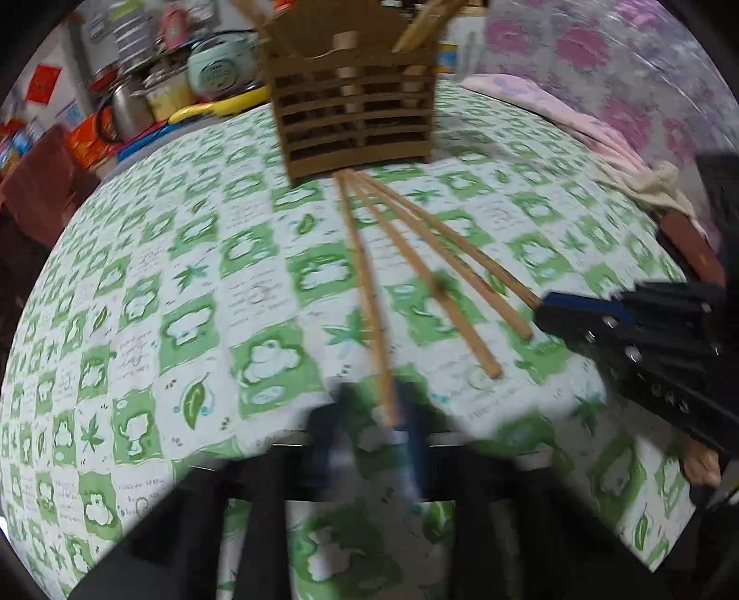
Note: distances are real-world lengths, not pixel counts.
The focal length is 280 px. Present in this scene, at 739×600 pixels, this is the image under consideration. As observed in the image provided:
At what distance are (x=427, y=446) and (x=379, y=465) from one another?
4.1 centimetres

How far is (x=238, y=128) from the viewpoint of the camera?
34.9 centimetres

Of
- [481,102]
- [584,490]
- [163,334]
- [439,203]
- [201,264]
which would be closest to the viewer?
[584,490]

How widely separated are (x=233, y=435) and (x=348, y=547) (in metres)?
0.073

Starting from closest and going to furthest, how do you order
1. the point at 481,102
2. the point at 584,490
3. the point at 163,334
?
the point at 584,490, the point at 163,334, the point at 481,102

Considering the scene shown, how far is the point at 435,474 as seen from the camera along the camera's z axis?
71 mm

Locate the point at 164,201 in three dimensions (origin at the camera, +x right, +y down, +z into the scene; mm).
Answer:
(-230, -126, 237)

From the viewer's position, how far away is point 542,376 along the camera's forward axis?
12.7 centimetres

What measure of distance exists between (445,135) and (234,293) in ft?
0.974

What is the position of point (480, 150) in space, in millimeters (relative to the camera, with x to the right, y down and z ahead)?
(122, -184, 264)

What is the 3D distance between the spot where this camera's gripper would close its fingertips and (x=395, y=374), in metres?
0.013

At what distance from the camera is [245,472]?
0.230 feet

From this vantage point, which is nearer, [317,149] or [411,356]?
[411,356]

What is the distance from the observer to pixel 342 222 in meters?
0.194

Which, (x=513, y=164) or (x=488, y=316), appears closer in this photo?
(x=488, y=316)

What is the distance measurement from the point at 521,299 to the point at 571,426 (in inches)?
3.18

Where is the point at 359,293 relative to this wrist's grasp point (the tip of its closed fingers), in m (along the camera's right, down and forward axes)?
(-0.006, -0.047, 0.028)

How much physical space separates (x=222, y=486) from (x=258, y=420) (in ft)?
0.188

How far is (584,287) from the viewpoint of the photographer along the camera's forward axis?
160 millimetres

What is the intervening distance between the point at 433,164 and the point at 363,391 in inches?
8.85

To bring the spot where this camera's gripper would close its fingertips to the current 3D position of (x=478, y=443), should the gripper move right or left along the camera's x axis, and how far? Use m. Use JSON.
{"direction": "right", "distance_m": 0.048}

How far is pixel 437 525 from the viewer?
9.2 cm

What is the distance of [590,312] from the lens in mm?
106

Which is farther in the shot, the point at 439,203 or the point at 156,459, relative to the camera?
the point at 439,203

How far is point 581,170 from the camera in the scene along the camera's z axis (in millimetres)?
263

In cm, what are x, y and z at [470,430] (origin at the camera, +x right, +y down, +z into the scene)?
(4.5, 5.2, 11.5)

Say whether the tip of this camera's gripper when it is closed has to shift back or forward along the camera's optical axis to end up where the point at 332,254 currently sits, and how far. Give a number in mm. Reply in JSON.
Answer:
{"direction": "forward", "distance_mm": 45}
